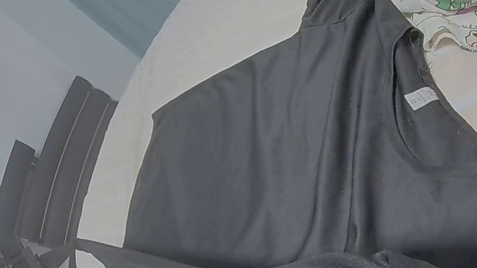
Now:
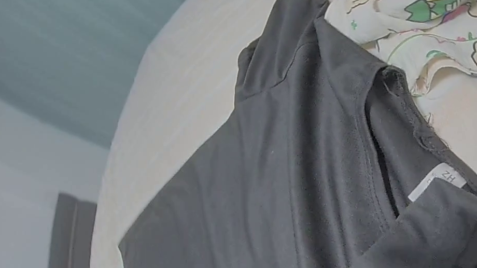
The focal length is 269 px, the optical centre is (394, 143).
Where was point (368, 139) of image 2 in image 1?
[390, 64]
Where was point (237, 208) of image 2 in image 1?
[285, 93]
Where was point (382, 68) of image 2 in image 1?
[411, 28]
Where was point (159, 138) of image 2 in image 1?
[215, 42]
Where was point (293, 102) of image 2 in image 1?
[348, 35]
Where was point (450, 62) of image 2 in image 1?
[451, 35]
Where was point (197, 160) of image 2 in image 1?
[256, 60]
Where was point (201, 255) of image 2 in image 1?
[244, 121]
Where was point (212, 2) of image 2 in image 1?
out of view
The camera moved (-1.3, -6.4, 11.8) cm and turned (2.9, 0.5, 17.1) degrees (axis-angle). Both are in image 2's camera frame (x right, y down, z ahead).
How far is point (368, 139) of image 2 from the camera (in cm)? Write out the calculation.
Same point in image 1: (390, 64)
Lens distortion: small
With the camera's turn undone = (390, 64) rotated by (-2.9, -0.5, -17.1) degrees = (367, 83)
Shift in y = 83 - 139 = -56 px
Pixels from centre = 83 - 143 = -60 px
Depth = (focal length * move down - pixels from centre * move ahead) / shift = (269 * (-6.4) - (-60) * 11.8) / (-56) = (-1721.6 - (-708)) / (-56) = -1013.6 / (-56) = 18.1 cm
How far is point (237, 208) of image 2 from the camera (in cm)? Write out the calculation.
Same point in image 1: (285, 93)
Lens distortion: too large to triangulate
Depth by eye ~ 22.8 cm
